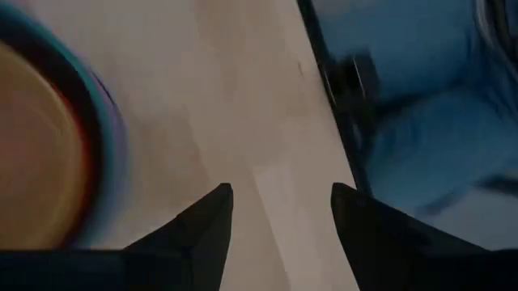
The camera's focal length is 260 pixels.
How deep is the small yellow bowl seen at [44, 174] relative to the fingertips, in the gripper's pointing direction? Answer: about 42 mm
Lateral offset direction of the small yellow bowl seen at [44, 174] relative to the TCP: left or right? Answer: left
